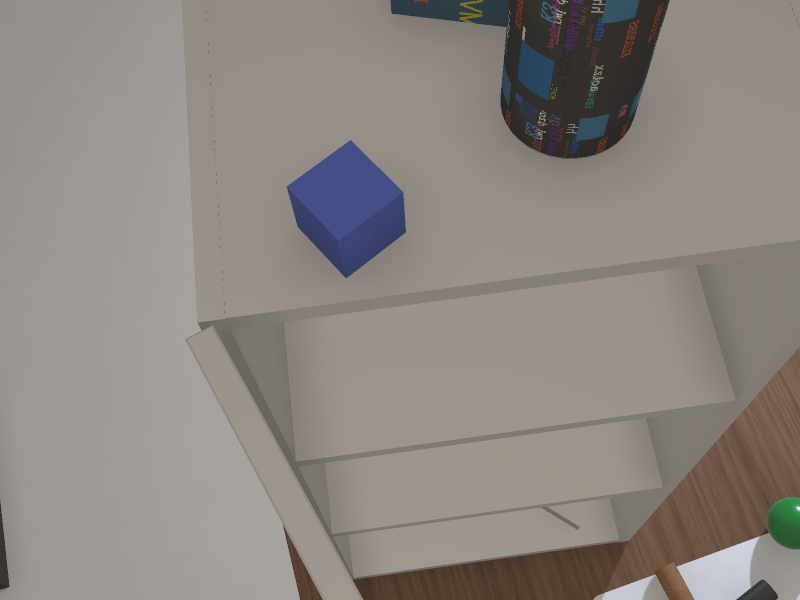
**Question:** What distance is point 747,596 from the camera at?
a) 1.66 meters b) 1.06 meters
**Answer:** b

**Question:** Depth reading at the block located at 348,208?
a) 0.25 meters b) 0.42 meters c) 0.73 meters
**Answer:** b

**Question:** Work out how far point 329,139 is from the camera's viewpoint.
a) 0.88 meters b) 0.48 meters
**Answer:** b

